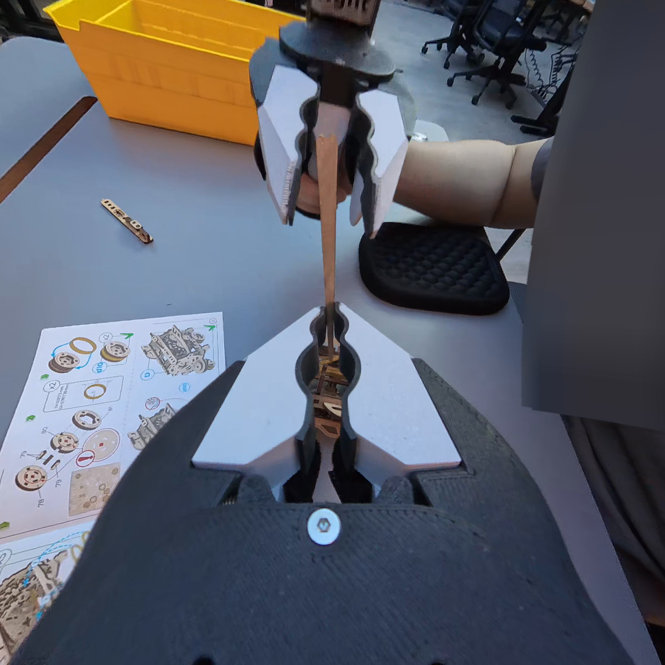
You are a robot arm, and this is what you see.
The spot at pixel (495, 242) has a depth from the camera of 153.8cm.
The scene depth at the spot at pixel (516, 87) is 309.5cm.
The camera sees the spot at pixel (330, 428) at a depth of 19.4cm.
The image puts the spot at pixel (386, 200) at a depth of 13.4cm.
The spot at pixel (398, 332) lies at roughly 29.7cm from the camera.
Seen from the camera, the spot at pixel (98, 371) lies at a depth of 22.4cm.
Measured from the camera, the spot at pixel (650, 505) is 21.2cm away.
